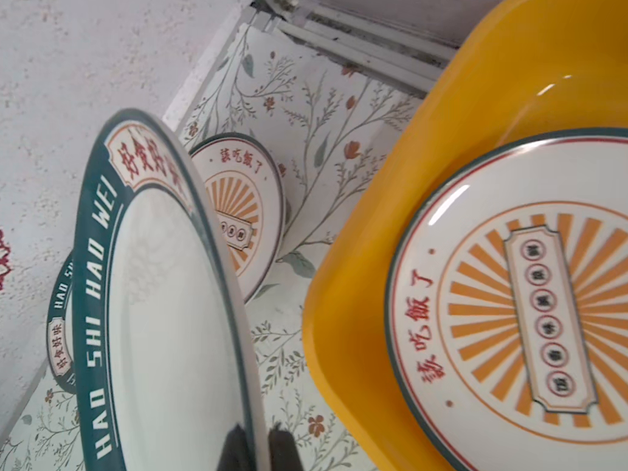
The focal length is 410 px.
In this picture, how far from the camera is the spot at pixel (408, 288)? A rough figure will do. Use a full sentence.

The estimated depth of the spot at pixel (408, 288) from the camera is 26 centimeters.

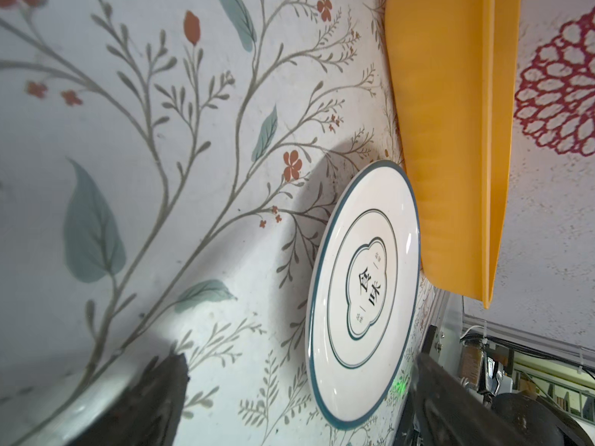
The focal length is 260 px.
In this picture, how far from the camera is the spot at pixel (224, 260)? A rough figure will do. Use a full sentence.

The estimated depth of the spot at pixel (224, 260) from the camera is 11 centimeters.

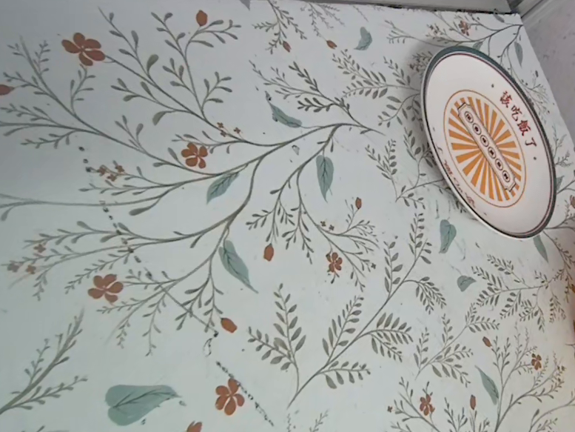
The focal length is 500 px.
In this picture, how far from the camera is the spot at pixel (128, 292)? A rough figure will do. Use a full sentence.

The estimated depth of the spot at pixel (128, 292) from the camera is 27 centimeters.

